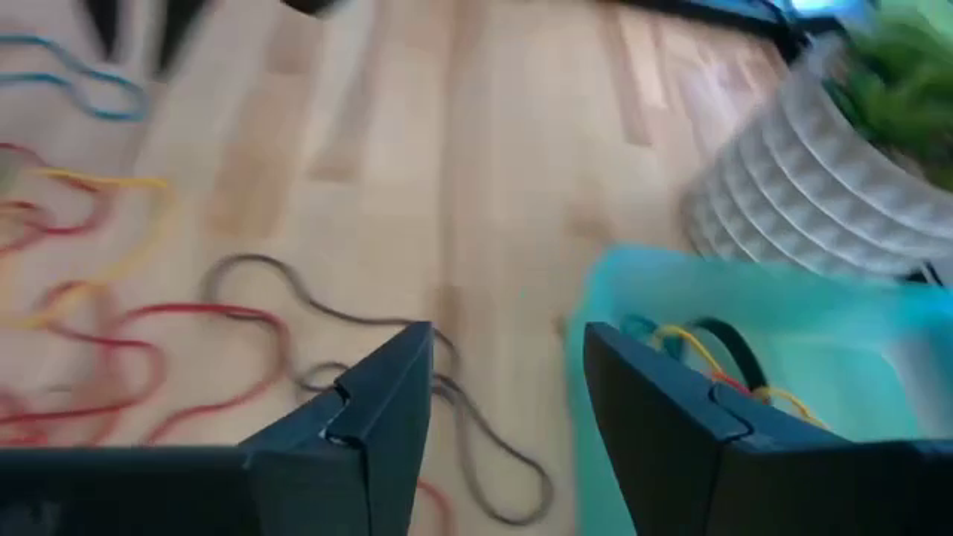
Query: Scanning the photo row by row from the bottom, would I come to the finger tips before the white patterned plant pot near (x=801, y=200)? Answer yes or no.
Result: yes
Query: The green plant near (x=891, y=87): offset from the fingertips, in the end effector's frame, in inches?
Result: 7.6 inches to the right, then 2.2 inches up, then 6.1 inches forward
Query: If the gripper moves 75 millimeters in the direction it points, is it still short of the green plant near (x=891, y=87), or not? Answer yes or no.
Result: yes
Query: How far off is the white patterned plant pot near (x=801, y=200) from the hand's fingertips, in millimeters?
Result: 231 millimeters
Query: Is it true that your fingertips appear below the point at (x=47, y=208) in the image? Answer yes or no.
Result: yes
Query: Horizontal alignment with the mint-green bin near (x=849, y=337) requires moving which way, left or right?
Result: right
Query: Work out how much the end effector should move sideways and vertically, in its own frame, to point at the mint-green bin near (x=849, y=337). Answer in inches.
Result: 9.5 inches to the right, then 4.0 inches down
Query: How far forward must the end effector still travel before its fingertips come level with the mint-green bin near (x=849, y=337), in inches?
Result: 7.4 inches
